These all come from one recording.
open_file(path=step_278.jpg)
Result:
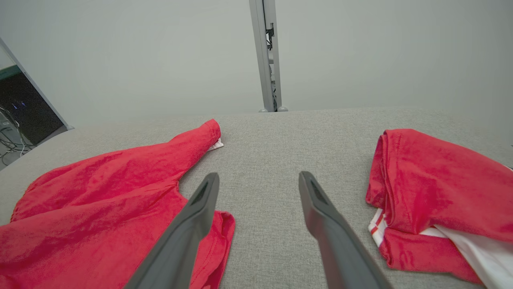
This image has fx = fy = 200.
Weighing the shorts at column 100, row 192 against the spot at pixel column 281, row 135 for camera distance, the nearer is the shorts at column 100, row 192.
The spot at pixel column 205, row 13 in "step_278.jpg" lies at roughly 0.56 m from the camera.
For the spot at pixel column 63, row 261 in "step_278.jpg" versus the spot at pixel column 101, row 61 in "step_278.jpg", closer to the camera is the spot at pixel column 63, row 261 in "step_278.jpg".
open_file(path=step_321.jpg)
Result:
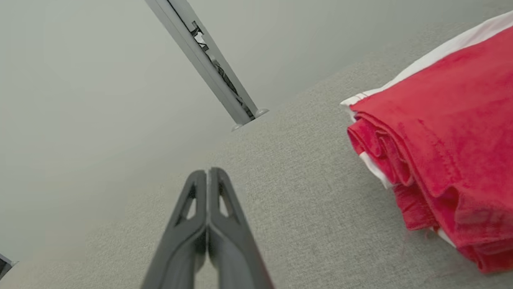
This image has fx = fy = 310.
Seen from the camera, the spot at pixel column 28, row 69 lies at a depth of 0.64 m.
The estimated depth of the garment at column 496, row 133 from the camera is 0.17 m.
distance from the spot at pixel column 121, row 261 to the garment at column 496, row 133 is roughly 0.36 m
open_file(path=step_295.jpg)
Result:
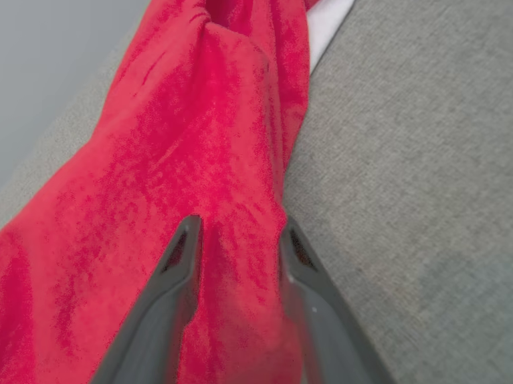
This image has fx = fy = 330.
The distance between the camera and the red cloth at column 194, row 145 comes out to 0.12 m.
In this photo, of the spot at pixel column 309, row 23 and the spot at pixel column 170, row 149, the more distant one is the spot at pixel column 309, row 23.
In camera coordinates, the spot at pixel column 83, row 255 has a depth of 0.11 m.
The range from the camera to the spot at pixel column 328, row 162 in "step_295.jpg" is 0.14 m.
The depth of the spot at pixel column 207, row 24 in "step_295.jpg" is 0.14 m.
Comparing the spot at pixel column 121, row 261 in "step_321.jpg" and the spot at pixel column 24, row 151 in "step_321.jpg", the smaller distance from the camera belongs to the spot at pixel column 121, row 261 in "step_321.jpg".
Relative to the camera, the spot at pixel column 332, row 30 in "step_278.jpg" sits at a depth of 0.55 m.
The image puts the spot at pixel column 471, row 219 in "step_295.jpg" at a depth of 0.11 m.
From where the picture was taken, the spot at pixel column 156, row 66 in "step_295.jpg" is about 0.13 m away.
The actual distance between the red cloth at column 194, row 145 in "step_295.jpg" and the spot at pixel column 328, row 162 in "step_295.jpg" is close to 0.06 m.
